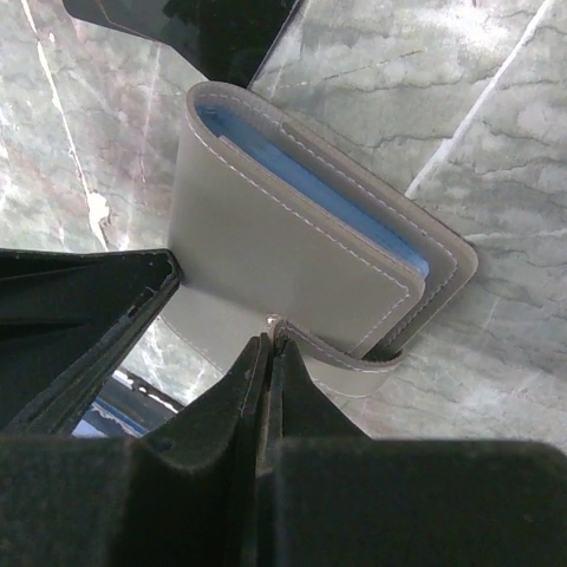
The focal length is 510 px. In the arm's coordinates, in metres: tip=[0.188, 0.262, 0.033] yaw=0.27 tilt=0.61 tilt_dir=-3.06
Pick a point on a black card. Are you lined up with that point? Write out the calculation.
Black card: pixel (222, 32)
Spot straight below the gripper: (293, 323)
Offset right in the picture ≈ -0.027 m
Offset up in the picture ≈ 0.076 m
Picture right, in the arm's axes = (cos(yaw), sin(yaw)) = (cos(0.27), sin(0.27)) = (0.964, 0.267)
Picture up, in the arm's axes = (-sin(yaw), cos(yaw)) = (-0.267, 0.964)
Move = offset right · picture right + offset up · picture up = -0.027 · (0.964, 0.267) + 0.076 · (-0.267, 0.964) = (-0.046, 0.066) m
New position = tip + move = (0.188, 0.262) + (-0.046, 0.066) = (0.142, 0.328) m
Length of the move = √((-0.046)² + 0.066²) = 0.080 m
Lined up (within 0.02 m)? 0.080 ≥ 0.02, so no
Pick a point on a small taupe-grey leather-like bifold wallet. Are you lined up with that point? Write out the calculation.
Small taupe-grey leather-like bifold wallet: pixel (319, 260)
Spot straight below the gripper: (293, 323)
Offset right in the picture ≈ 0.008 m
Offset up in the picture ≈ 0.030 m
Picture right, in the arm's axes = (cos(yaw), sin(yaw)) = (cos(0.27), sin(0.27)) = (0.964, 0.267)
Picture up, in the arm's axes = (-sin(yaw), cos(yaw)) = (-0.267, 0.964)
Move = offset right · picture right + offset up · picture up = 0.008 · (0.964, 0.267) + 0.030 · (-0.267, 0.964) = (0.000, 0.031) m
New position = tip + move = (0.188, 0.262) + (0.000, 0.031) = (0.188, 0.293) m
Length of the move = √(0.000² + 0.031²) = 0.031 m
Lined up (within 0.02 m)? 0.031 ≥ 0.02, so no
